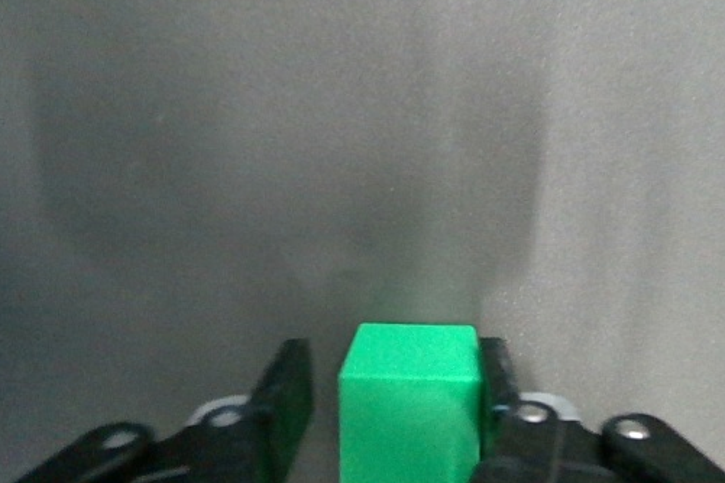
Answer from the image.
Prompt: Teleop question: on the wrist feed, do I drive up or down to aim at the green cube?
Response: The gripper should go up.

